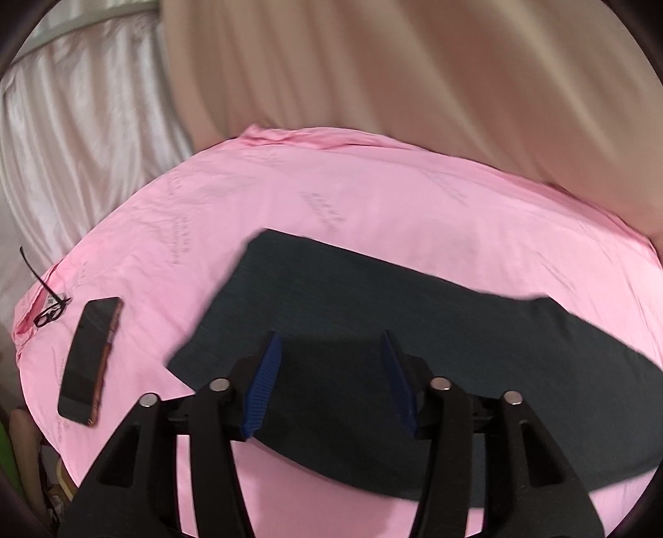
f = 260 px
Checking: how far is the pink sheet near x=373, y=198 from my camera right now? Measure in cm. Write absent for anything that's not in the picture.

37.4 cm from the camera.

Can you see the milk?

Nope

